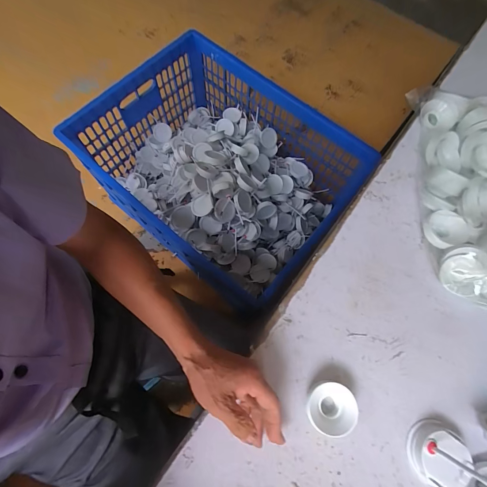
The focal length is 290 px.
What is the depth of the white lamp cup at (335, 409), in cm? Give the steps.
Endpoints: (332, 381), (332, 437)
Physical size: about 6.8 cm
Apparent size = 437 - 381 = 56 px
Distance from the camera = focal length * physical size / apparent size = 290 * 6.8 / 56 = 35.2 cm
